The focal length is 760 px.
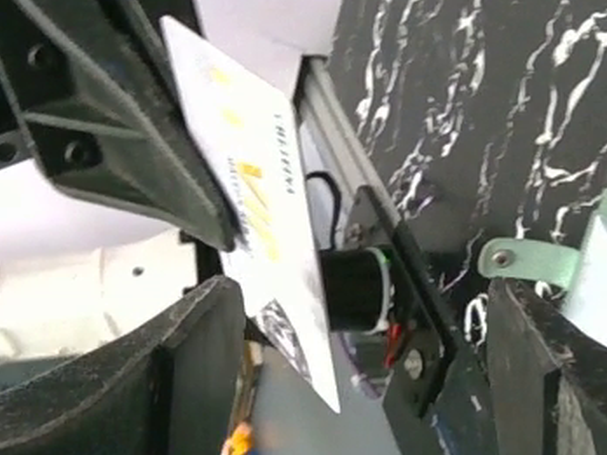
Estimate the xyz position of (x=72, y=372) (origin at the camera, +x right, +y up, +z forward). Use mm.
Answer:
(-28, -18, 99)

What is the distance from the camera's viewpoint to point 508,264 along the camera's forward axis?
0.395 metres

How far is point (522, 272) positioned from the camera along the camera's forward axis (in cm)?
38.1

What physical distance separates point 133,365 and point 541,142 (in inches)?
13.15

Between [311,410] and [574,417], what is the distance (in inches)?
27.36

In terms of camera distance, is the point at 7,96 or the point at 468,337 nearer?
the point at 7,96

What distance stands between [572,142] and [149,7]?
0.243 metres

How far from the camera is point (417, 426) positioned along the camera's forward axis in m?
0.522

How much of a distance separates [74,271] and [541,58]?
1.048ft

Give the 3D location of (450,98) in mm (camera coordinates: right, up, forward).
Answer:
(98, 86, 492)

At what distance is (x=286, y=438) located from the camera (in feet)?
2.757

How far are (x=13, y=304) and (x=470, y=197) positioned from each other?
29.0 cm

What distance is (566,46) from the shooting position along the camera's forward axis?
372 mm

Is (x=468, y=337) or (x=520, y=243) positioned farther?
(x=468, y=337)

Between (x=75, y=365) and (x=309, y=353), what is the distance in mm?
84

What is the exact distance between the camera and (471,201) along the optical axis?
461mm

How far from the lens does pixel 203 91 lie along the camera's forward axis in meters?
0.165

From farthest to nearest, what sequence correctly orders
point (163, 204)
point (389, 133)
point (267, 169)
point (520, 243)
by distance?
point (389, 133) → point (520, 243) → point (163, 204) → point (267, 169)

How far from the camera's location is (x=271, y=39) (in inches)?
29.92

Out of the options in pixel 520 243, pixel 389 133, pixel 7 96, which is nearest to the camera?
pixel 7 96

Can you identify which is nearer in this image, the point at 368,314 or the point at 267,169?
the point at 267,169

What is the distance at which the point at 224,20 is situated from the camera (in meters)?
0.741

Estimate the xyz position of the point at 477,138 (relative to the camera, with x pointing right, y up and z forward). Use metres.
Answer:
(0.107, 0.055, 0.456)
